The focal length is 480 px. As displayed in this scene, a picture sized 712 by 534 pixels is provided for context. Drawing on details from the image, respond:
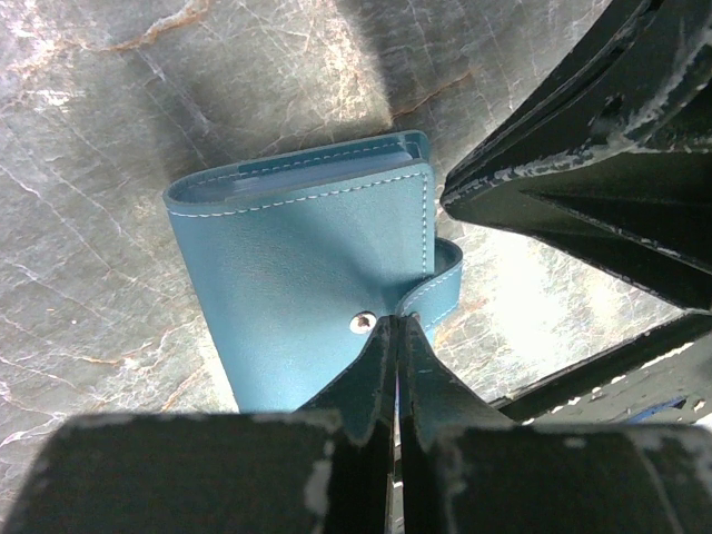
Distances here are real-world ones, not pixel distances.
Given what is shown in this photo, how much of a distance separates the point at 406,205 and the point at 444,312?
0.045 m

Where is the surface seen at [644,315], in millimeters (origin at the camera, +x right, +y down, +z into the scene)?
(163, 27, 256)

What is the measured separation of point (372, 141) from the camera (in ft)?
0.461

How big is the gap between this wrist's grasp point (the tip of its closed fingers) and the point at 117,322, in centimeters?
8.7

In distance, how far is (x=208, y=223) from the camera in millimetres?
125

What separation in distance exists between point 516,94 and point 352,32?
0.196 ft

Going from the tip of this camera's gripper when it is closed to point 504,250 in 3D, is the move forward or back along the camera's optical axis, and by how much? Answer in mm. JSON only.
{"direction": "forward", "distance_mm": 44}

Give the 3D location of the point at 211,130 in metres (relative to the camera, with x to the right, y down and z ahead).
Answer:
(-0.038, -0.036, 0.133)

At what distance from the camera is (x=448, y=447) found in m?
0.034

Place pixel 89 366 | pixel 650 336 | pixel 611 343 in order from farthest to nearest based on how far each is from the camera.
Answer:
pixel 650 336, pixel 611 343, pixel 89 366

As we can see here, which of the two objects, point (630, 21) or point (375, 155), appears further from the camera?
point (375, 155)

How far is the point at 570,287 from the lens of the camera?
0.220 metres

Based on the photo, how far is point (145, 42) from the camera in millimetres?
118

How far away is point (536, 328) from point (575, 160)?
16.2 cm

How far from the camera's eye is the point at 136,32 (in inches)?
4.58

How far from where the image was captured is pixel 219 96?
0.129 m

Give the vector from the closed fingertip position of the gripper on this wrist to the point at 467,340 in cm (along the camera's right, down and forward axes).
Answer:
(3.8, 1.5, 6.9)

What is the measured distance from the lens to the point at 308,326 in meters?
0.151

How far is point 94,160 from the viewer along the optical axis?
129 millimetres

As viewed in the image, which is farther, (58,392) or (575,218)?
(58,392)

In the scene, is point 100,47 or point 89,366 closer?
point 100,47

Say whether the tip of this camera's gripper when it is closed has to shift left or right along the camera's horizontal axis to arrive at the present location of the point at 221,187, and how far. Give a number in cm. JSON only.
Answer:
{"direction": "left", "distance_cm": 4.9}

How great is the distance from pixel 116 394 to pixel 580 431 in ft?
0.568

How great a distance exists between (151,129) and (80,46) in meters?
0.023

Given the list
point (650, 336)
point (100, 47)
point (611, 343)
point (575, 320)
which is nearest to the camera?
point (100, 47)

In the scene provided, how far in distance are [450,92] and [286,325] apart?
0.087 meters

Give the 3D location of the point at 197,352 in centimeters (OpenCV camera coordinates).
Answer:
(-5.4, 2.9, 17.3)
